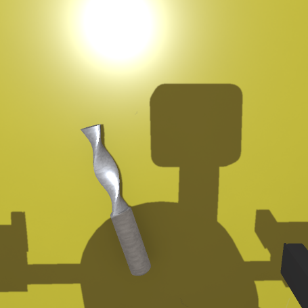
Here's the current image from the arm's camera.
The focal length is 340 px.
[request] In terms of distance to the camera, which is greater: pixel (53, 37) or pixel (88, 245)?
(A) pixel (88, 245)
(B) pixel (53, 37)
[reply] (A) pixel (88, 245)
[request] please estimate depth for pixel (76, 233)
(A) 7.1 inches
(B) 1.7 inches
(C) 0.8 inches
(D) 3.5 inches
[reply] (A) 7.1 inches
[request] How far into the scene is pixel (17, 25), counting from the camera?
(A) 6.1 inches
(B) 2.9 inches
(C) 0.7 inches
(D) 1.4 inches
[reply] (A) 6.1 inches
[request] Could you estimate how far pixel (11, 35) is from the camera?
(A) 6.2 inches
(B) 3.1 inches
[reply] (A) 6.2 inches
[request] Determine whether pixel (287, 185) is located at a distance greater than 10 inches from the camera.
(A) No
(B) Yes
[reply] (A) No
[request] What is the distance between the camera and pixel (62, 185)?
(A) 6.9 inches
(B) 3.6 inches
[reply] (A) 6.9 inches
